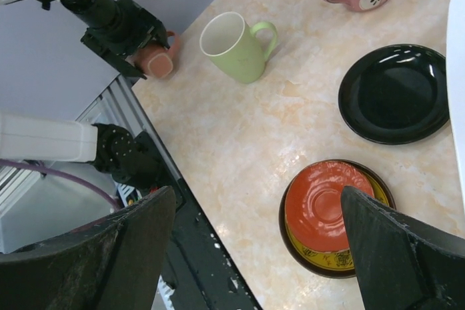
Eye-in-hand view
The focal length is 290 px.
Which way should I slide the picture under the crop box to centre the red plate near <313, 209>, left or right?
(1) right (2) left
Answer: (2)
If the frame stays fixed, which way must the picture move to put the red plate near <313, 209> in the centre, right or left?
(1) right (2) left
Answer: (2)
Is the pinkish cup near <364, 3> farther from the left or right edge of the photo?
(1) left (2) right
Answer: (1)
